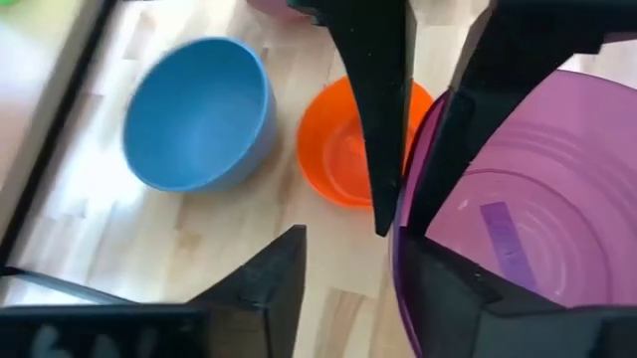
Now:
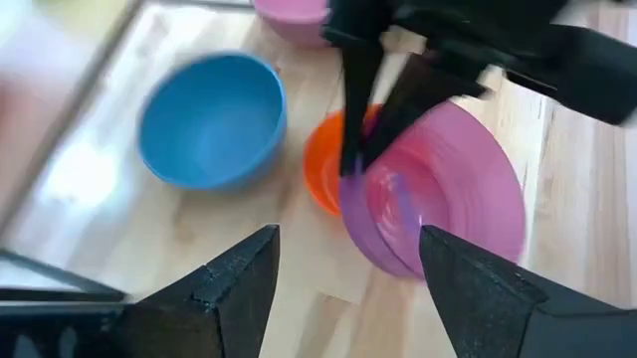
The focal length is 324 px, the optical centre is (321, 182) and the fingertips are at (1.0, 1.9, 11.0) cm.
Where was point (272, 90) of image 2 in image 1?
[253, 74]
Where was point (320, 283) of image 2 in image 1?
[334, 279]
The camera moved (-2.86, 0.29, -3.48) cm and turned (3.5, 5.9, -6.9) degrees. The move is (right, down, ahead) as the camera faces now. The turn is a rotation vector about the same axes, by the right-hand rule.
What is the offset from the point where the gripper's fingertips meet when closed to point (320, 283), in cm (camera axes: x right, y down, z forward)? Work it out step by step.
Same point in image 1: (334, 279)
Lens distortion: small
With the camera's turn undone = (334, 279) rotated by (-3.5, -5.9, 6.9) degrees = (287, 300)
Shift in x = 287 - 320 = -33 px
Pixels from centre = 287 - 321 = -34 px
Depth = (focal length · move right - pixels from centre · move ahead) / shift = (324 · (-2.86) - (-34) · (-3.48)) / (-33) = (-926.64 - 118.32) / (-33) = -1044.96 / (-33) = 31.7 cm
Right of the camera = (x - centre x) · depth / focal length = (320 - 321) · 31.7 / 324 = -0.1 cm
Down from the camera = (y - centre y) · depth / focal length = (283 - 182) · 31.7 / 324 = 9.9 cm
Offset = (right, down, depth) - fingertips = (-0.1, 9.9, 31.7) - (1.0, 1.9, 11.0) = (-1.1, 8.0, 20.7) cm
If I closed now, would that point be between the fingertips? no
